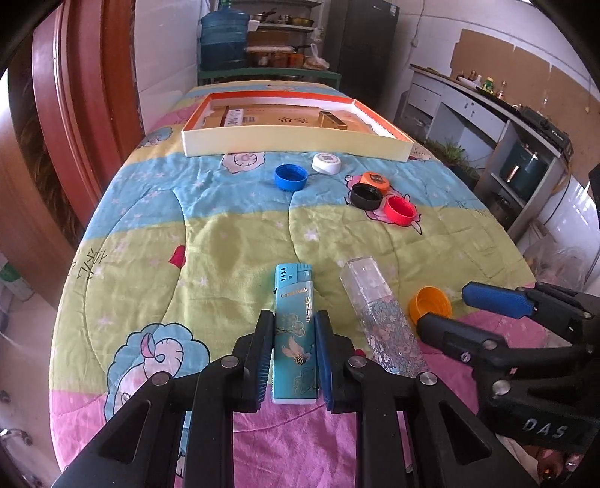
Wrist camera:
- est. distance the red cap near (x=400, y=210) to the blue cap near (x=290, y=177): 11 cm
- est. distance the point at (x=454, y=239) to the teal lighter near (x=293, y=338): 19 cm
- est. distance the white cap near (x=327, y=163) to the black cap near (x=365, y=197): 6 cm
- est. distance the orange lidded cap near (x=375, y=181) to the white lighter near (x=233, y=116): 23 cm
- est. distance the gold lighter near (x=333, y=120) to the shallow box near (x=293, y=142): 11 cm
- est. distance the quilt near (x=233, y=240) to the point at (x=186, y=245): 3 cm
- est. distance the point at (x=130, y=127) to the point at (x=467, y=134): 188 cm
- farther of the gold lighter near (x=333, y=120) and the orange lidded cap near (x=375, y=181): the gold lighter
